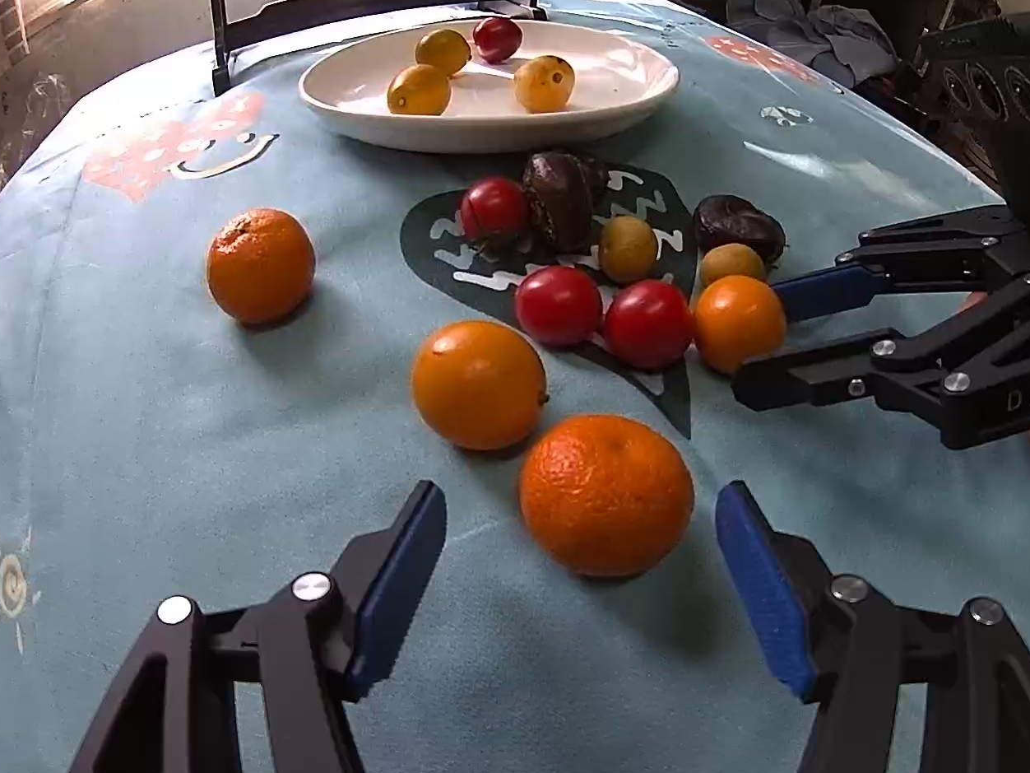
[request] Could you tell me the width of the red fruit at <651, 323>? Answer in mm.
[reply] 30mm
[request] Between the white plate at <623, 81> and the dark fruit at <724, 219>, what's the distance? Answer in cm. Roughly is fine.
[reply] 19cm
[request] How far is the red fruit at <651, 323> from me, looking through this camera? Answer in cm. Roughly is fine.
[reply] 17cm
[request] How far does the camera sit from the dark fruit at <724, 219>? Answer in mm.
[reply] 217mm
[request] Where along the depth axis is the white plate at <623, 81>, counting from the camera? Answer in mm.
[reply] 338mm
